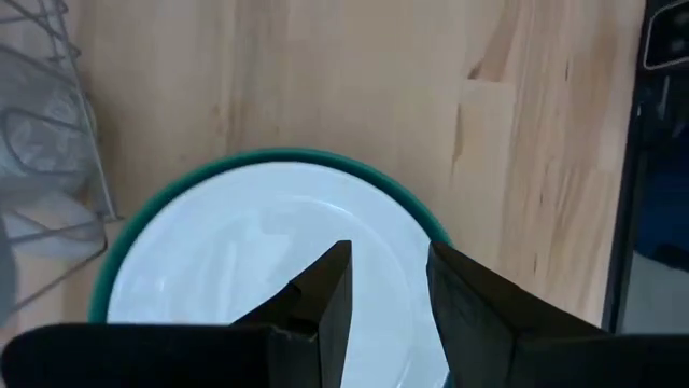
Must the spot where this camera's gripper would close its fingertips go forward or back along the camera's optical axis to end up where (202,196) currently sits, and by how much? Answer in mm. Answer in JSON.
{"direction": "forward", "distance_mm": 106}

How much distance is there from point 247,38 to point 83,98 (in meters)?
0.120

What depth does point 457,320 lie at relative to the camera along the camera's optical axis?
3.13 inches

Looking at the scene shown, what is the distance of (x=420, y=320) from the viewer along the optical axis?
241 millimetres

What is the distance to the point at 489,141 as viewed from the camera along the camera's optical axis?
0.269m

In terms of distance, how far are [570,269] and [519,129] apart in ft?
0.404

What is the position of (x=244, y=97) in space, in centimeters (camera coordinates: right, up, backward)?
(-7.3, 7.2, -24.8)

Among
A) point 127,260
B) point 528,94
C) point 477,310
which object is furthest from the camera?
point 528,94

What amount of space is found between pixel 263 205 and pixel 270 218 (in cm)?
1.0

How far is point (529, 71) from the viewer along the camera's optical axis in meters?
0.267

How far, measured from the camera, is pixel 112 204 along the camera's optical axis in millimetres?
246

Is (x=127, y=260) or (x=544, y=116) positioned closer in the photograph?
(x=127, y=260)

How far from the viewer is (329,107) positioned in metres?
0.255

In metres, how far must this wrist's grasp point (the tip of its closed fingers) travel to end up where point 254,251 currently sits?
0.144

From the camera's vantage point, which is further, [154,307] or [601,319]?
[601,319]

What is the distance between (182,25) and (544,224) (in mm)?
310

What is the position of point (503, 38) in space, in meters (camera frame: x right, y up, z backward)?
(0.118, 0.122, -0.263)

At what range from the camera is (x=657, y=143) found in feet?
0.877

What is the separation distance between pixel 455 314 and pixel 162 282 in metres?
0.202

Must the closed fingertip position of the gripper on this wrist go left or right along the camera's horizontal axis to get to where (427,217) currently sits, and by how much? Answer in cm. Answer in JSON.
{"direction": "right", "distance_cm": 4.2}

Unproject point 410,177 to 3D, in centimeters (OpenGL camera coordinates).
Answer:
(4.8, 1.6, -26.5)

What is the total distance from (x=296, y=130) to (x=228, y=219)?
0.260ft

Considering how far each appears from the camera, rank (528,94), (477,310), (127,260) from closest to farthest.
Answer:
(477,310), (127,260), (528,94)

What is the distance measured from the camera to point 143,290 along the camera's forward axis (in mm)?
216

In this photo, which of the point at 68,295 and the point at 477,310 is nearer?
the point at 477,310

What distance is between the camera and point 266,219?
23.1 cm

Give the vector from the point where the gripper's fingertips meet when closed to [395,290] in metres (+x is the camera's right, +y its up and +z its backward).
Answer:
(0.023, -0.044, -0.130)
